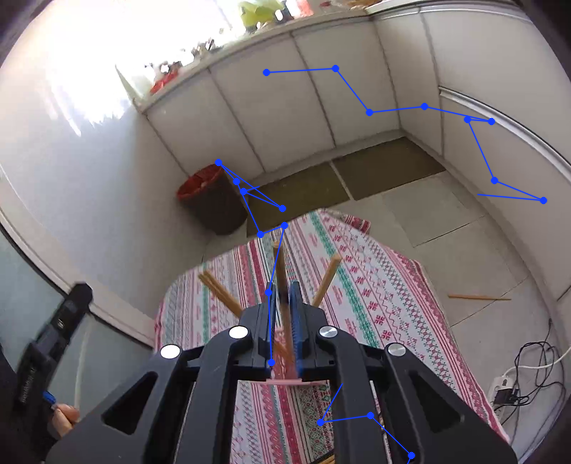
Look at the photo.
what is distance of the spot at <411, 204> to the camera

About 761 mm.

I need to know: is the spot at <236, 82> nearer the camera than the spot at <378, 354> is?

No.

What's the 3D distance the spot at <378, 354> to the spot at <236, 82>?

About 1088 mm.

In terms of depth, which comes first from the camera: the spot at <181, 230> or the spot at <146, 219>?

The spot at <146, 219>.

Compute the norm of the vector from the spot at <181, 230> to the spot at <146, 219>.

About 217 mm.

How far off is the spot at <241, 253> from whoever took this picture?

About 541 mm.

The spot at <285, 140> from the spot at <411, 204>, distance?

About 683 mm.

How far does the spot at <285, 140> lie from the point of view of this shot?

About 1056 mm.

